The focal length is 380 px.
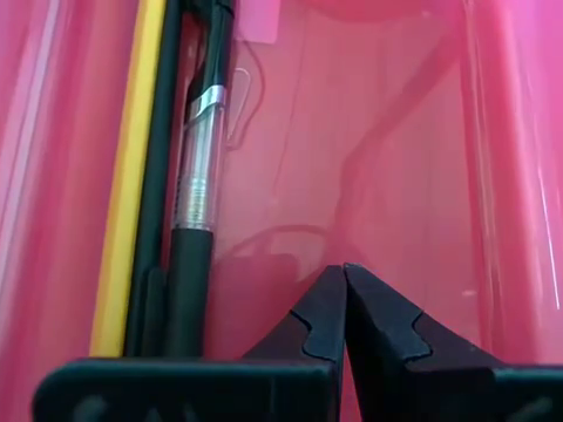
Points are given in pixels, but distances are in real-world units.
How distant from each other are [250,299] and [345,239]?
0.107ft

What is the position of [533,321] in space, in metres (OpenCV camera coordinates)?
(0.074, 0.033, 0.108)

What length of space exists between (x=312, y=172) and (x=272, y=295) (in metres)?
0.039

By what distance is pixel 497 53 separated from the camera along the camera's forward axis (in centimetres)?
12.3

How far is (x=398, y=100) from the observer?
0.122 m

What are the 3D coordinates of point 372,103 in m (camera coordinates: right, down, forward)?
(0.029, -0.035, 0.122)

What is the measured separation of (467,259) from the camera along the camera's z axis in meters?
0.112

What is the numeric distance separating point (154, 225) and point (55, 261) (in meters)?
0.032

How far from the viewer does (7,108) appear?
115 millimetres

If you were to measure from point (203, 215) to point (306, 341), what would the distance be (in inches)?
1.96

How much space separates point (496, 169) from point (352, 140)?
46 millimetres

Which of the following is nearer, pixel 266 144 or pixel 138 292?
pixel 138 292

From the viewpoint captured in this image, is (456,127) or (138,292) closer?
(138,292)

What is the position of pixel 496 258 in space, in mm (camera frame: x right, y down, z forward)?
(65, 14, 111)

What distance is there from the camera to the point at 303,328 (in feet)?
0.221

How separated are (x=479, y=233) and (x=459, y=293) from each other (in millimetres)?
19

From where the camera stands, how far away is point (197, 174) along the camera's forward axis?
0.102m

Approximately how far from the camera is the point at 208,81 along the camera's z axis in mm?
110

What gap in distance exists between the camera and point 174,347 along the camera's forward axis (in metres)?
0.096

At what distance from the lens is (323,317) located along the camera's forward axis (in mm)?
72
